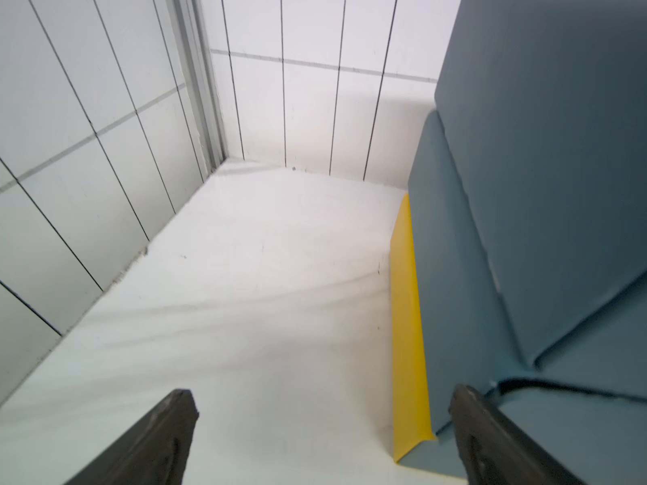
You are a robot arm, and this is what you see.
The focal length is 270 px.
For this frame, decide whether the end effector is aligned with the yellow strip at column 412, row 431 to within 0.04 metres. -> Nope
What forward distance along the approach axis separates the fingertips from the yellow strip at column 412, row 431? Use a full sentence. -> Projected onto the approach axis, the distance from the fingertips to the yellow strip at column 412, row 431 comes to 1.2 inches.
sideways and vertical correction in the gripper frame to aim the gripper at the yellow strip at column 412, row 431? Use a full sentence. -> The sideways and vertical offset from the gripper's axis to the yellow strip at column 412, row 431 is 2.2 inches right and 2.8 inches down.
